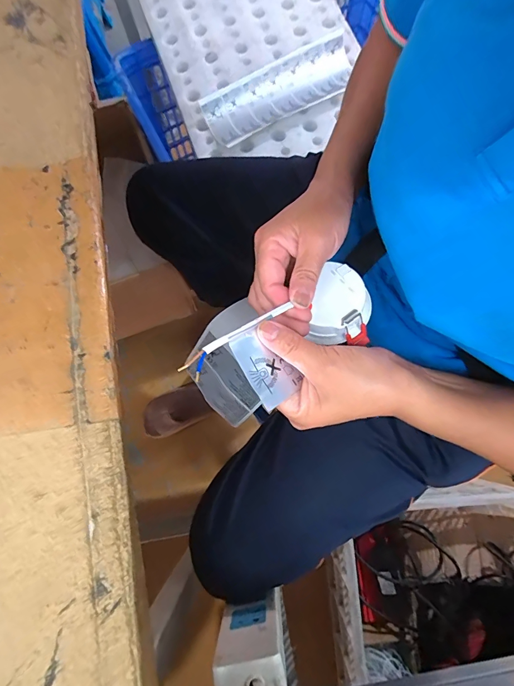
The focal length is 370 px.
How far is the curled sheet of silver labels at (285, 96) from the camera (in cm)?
67.7
